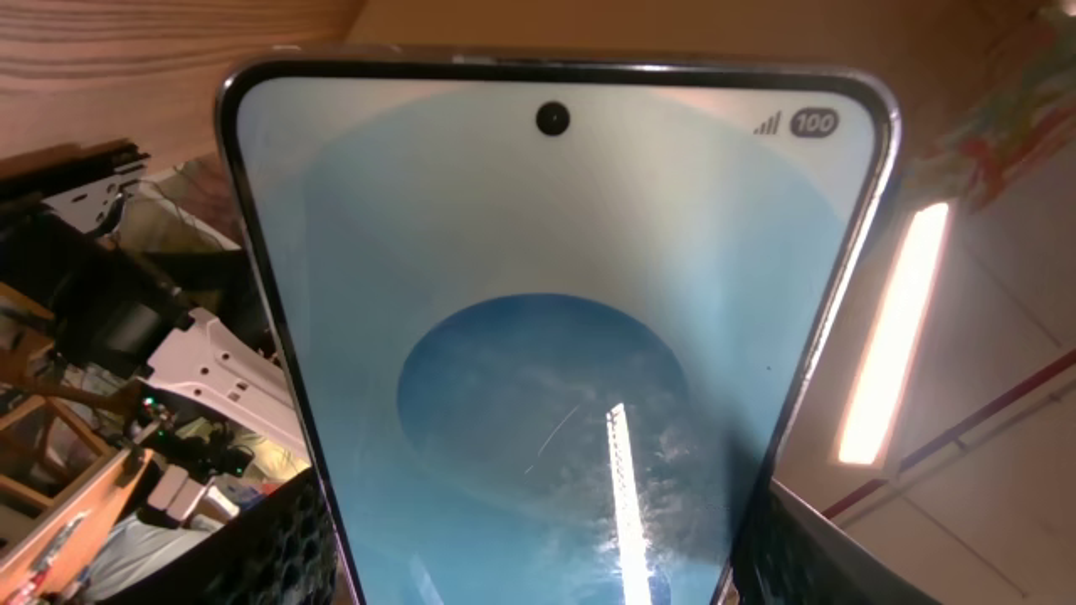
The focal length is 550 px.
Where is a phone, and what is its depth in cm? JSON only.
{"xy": [555, 234], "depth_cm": 6.1}
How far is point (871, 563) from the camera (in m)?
0.06
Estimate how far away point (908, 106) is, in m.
0.75
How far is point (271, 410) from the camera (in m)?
0.46
